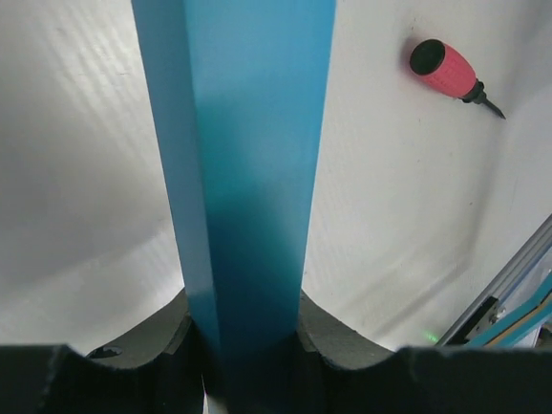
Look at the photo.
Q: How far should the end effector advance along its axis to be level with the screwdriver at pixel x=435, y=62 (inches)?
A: 4.9
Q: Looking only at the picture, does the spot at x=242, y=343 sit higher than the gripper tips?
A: no
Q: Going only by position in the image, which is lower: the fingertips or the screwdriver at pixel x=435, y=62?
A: the fingertips
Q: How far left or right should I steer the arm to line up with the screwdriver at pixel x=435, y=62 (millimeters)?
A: right 106
